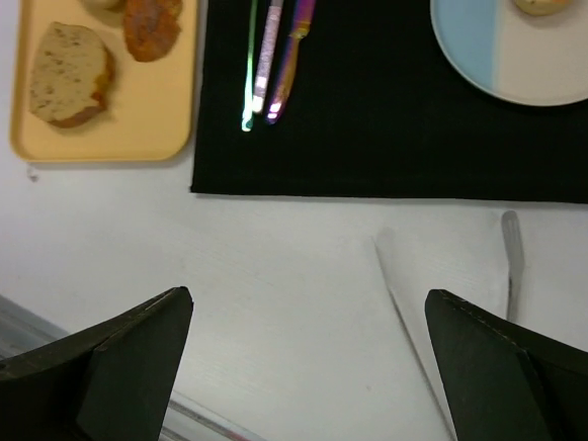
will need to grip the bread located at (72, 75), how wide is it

Looks like 8.6 centimeters.

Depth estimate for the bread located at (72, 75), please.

I'd estimate 43.0 centimeters.

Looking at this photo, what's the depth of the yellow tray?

About 43.9 centimeters.

